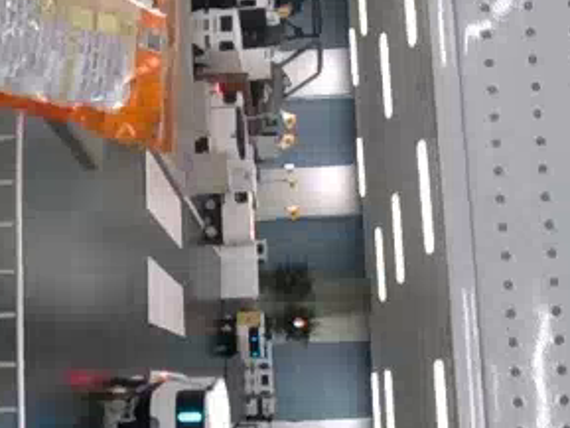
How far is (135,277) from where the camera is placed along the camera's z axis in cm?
542.2

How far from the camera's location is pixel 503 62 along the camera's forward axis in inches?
17.59

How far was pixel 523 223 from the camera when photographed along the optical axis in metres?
0.434

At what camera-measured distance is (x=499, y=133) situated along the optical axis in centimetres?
44.0

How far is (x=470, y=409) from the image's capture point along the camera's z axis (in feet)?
1.383

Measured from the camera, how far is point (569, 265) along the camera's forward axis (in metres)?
0.433

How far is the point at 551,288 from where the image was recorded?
43.1 centimetres

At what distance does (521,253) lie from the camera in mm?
433

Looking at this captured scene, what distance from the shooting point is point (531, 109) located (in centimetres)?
44.3

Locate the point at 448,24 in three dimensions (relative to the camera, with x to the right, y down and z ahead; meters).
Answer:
(0.091, -0.106, 0.450)
